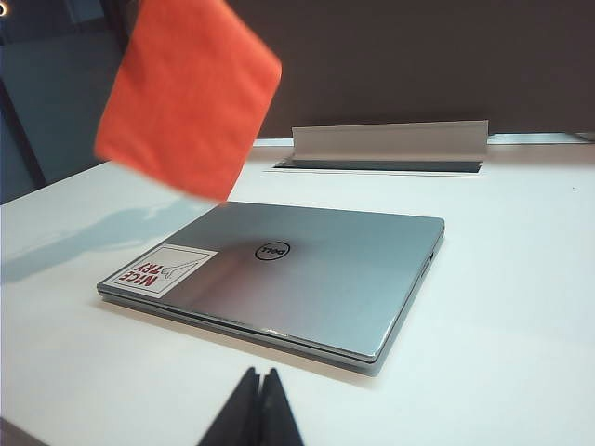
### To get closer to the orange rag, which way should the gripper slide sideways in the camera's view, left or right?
Left

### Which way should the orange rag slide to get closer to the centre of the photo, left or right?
Right

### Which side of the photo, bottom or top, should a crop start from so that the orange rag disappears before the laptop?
Top

